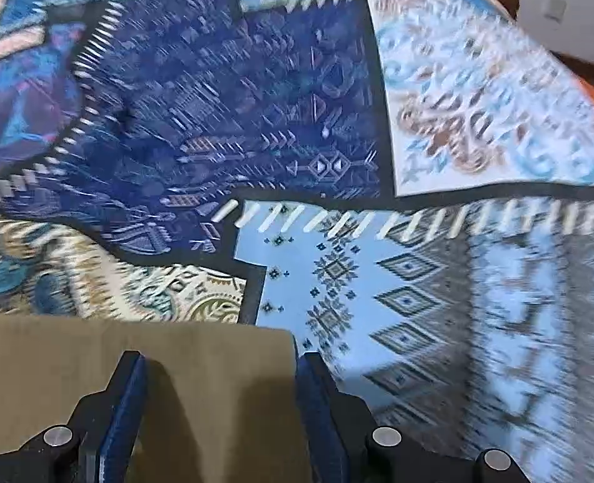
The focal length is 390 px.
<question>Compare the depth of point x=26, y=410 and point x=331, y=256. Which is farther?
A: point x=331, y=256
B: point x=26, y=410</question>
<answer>A</answer>
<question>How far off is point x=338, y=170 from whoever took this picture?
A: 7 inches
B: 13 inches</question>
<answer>A</answer>
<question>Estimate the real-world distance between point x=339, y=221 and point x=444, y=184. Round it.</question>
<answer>2 inches</answer>
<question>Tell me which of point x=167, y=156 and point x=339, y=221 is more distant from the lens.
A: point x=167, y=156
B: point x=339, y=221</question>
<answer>A</answer>
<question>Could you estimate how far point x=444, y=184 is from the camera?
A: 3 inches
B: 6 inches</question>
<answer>B</answer>
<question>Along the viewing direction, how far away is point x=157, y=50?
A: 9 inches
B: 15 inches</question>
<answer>A</answer>
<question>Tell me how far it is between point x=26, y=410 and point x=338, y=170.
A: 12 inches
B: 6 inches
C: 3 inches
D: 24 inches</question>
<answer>B</answer>
